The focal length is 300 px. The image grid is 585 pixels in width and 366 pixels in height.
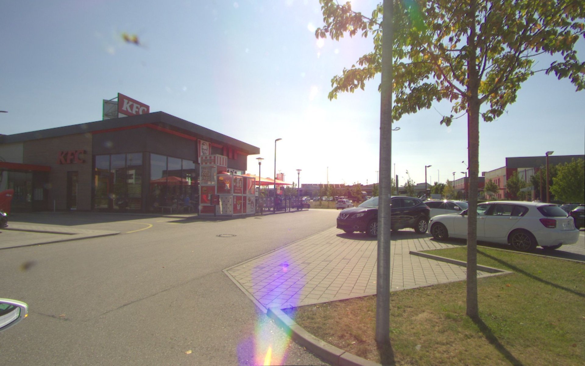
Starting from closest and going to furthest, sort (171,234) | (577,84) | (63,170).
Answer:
(577,84), (171,234), (63,170)

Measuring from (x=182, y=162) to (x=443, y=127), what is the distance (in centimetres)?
2275

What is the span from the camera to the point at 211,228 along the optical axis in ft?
43.5

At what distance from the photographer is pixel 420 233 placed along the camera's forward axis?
12.7 m

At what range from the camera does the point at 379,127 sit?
285 cm

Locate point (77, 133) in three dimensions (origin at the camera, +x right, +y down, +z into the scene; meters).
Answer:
(-16.14, -3.99, 22.43)

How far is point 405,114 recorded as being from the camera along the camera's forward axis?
434cm

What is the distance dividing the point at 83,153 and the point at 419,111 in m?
25.4

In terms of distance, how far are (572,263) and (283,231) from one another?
31.1 feet

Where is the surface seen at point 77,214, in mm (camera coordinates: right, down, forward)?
(-14408, 1656, 20014)

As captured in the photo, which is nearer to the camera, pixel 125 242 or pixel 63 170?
pixel 125 242

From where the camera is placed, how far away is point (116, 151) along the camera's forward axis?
70.0 ft

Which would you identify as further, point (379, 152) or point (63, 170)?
point (63, 170)

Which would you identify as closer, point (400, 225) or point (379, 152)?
point (379, 152)

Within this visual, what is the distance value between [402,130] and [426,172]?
1664 inches

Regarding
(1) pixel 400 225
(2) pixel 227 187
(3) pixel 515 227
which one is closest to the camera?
(3) pixel 515 227

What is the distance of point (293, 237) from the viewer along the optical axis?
11354mm

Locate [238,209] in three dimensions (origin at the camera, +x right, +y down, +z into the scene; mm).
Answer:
(-3447, 1252, 19078)

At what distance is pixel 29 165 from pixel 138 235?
18355 mm

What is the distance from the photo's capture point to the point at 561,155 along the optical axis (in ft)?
235

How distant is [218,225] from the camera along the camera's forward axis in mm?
14393

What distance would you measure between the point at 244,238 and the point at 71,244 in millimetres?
5080

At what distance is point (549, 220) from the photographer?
8163 mm
